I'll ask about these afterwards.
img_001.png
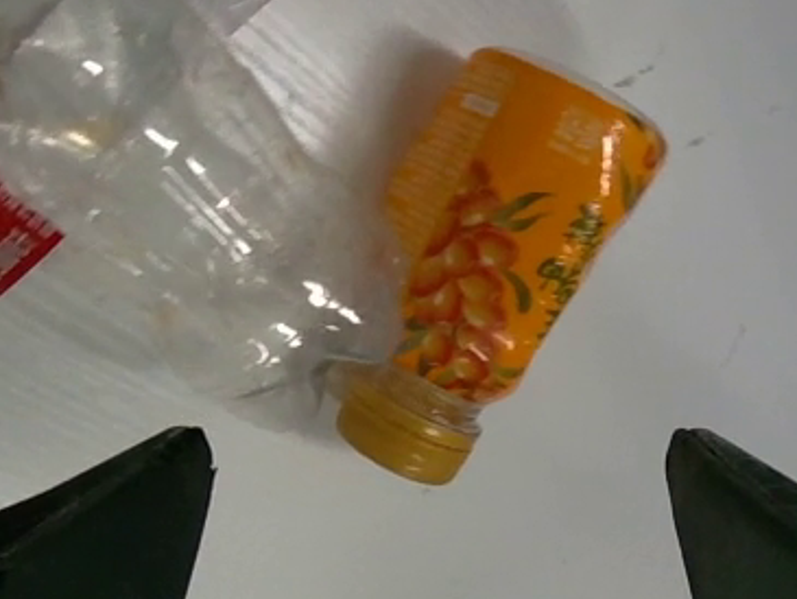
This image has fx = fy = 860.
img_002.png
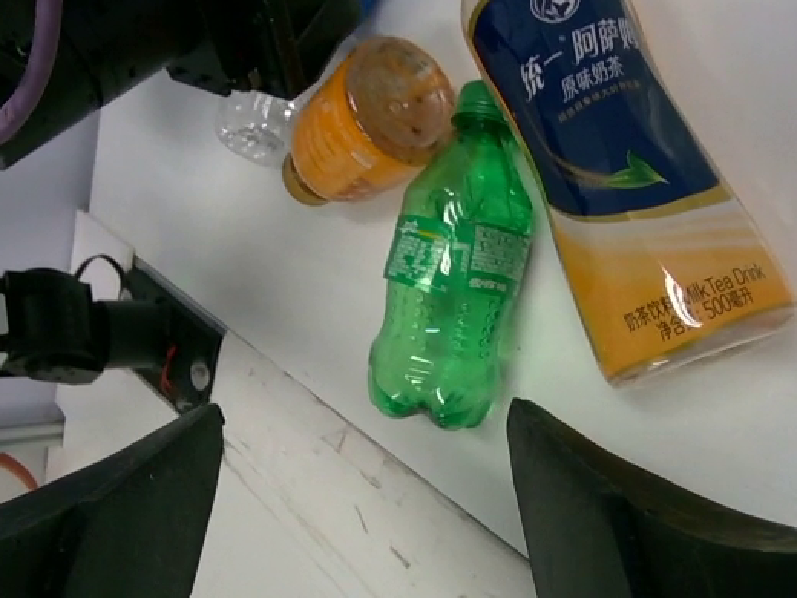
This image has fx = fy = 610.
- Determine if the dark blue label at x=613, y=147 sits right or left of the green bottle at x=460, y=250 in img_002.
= right
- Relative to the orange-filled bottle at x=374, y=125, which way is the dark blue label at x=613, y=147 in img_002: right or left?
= right
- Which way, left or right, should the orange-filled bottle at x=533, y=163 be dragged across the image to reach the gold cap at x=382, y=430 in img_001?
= left
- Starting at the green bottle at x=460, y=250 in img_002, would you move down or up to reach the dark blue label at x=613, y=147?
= up
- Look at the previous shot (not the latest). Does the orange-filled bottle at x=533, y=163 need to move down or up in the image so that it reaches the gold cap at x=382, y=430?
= down
